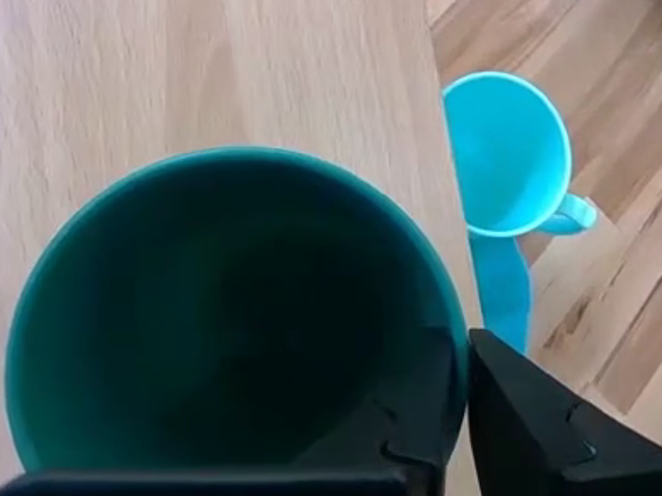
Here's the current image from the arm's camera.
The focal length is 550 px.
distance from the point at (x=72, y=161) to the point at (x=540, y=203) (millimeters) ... 218
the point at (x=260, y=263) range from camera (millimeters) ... 141
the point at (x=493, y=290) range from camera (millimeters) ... 338
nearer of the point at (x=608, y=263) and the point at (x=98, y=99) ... point at (x=98, y=99)
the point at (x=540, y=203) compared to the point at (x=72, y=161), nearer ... point at (x=72, y=161)
